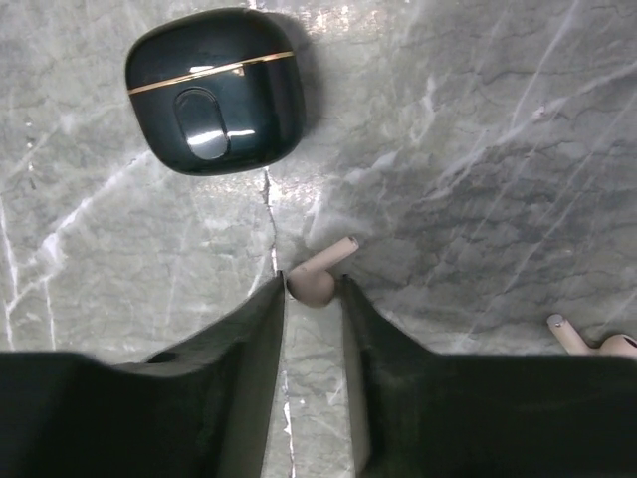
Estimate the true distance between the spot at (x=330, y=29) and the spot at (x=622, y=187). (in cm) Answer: 9.6 centimeters.
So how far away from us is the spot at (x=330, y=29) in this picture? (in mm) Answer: 113 millimeters.
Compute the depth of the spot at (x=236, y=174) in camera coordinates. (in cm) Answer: 14.2 centimeters.
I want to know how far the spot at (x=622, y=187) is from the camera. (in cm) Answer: 11.2 centimeters.
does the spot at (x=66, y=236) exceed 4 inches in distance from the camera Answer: Yes.
